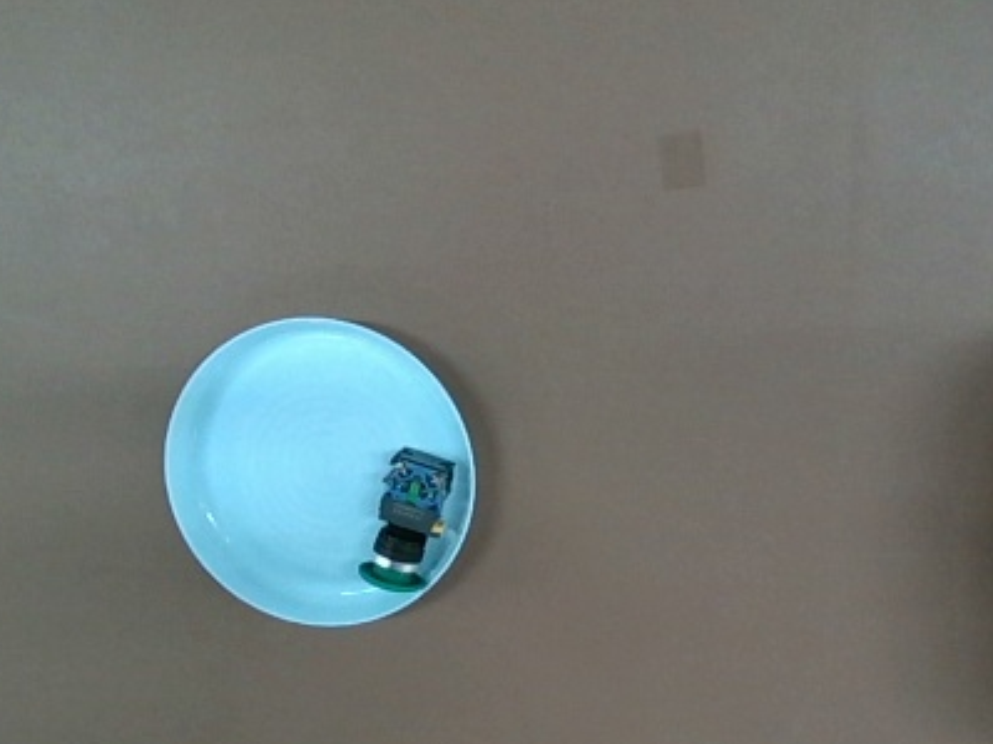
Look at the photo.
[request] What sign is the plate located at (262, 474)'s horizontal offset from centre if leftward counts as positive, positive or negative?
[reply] Positive.
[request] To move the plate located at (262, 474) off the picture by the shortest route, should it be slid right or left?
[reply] Left.
